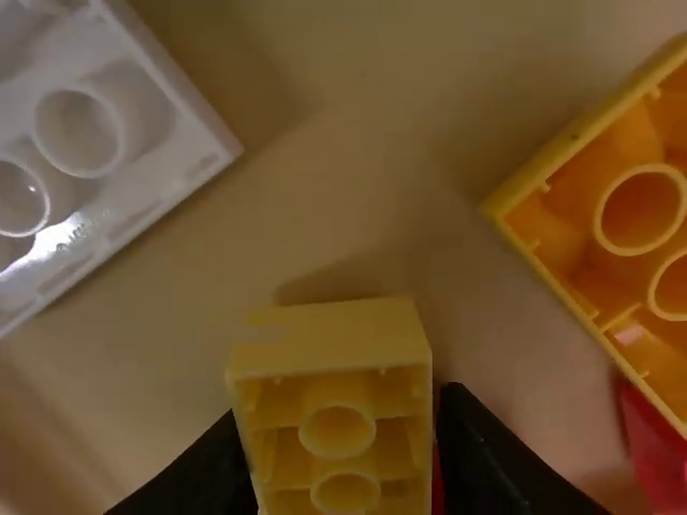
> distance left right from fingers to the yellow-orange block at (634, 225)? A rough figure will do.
Right 4 centimetres
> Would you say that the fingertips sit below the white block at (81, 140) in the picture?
Yes
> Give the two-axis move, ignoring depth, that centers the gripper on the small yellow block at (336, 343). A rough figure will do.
Left 0 centimetres / up 3 centimetres
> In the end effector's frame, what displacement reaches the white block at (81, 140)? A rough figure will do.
Left 4 centimetres / up 6 centimetres / back 0 centimetres
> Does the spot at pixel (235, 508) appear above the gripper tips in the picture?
No
